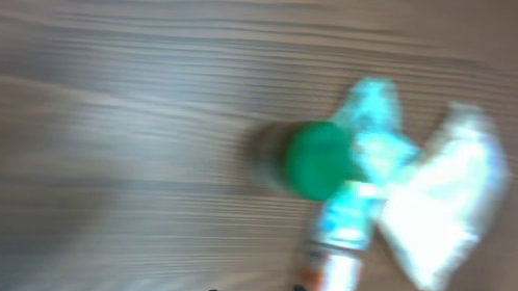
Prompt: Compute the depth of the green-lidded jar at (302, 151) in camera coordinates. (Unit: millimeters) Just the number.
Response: 260

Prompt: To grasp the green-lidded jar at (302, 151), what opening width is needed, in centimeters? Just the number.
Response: 8.5

